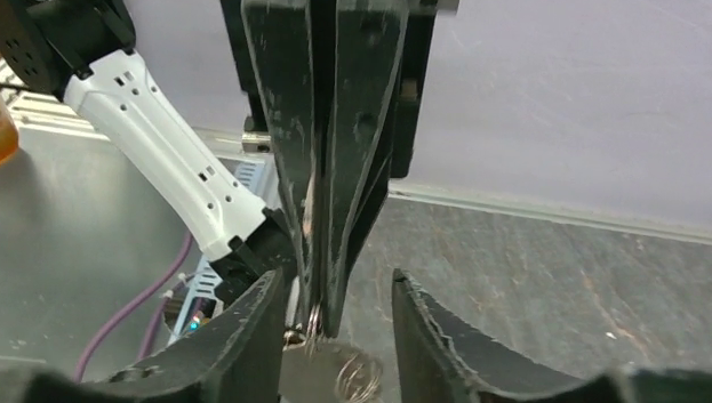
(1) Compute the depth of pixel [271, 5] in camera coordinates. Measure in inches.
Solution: 5.9 in or so.
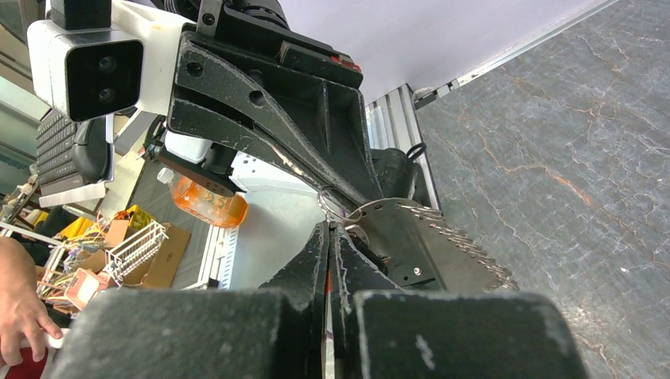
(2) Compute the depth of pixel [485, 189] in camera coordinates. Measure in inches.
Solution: 18.6 in or so.
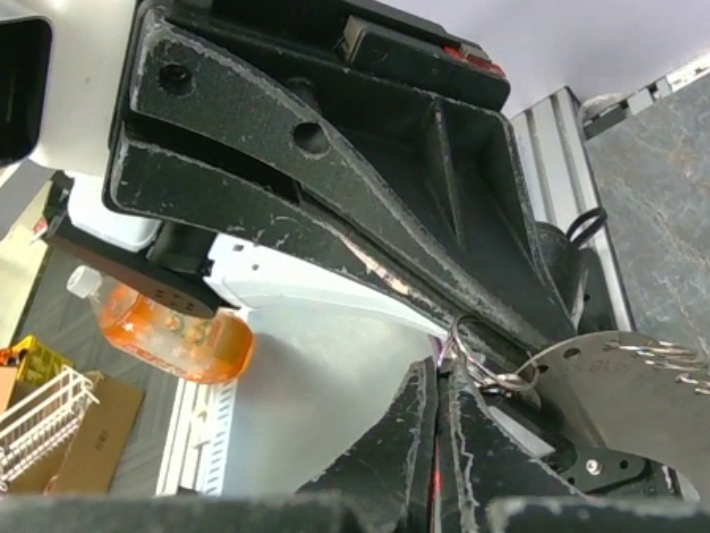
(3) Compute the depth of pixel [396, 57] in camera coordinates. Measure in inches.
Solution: 7.3 in or so.
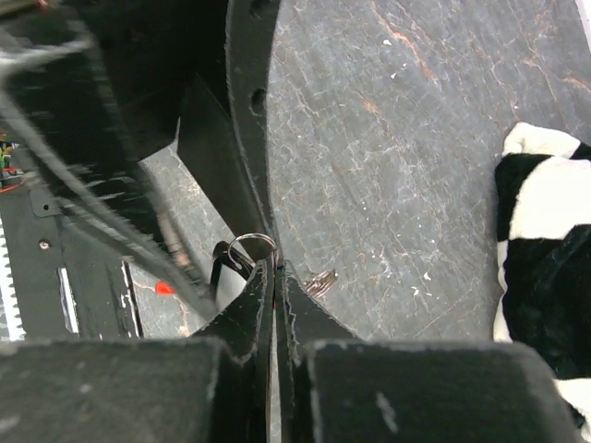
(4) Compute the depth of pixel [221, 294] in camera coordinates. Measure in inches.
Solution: 6.4 in or so.
